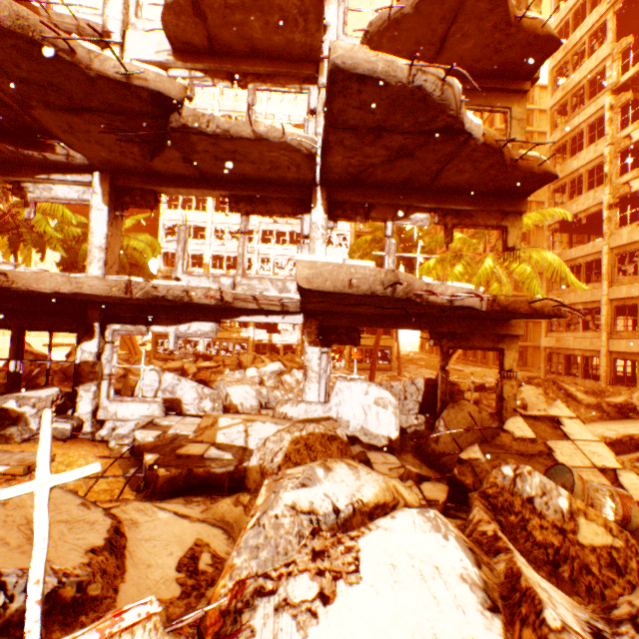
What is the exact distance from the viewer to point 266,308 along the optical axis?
6883mm

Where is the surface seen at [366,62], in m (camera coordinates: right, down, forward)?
(0.62, -3.34, 4.15)

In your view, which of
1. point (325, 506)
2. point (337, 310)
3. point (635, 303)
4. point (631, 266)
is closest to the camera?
point (325, 506)

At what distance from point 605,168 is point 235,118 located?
1281 inches

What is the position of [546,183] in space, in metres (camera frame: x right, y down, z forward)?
(4.92, -2.95, 6.92)

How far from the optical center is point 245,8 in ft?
21.0

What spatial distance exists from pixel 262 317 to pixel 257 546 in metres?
5.62

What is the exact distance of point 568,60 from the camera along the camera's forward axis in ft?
74.6

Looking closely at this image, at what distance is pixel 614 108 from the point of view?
62.5 feet

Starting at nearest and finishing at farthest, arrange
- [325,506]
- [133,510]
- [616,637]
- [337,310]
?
[616,637]
[325,506]
[133,510]
[337,310]

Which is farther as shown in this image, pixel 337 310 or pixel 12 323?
pixel 12 323

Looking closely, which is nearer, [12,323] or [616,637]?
[616,637]

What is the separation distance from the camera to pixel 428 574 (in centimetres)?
184

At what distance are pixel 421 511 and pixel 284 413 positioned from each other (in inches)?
217

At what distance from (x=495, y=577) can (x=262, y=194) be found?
7.58 m

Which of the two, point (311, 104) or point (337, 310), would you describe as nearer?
point (337, 310)

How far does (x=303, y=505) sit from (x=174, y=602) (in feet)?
4.16

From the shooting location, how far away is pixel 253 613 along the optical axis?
72.4 inches

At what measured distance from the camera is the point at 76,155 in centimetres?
699

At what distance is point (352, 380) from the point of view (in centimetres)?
678

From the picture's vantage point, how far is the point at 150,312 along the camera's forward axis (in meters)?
7.32

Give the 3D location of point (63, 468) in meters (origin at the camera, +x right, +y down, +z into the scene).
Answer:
(-4.41, 2.57, 5.50)

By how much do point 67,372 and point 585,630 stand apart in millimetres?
12989
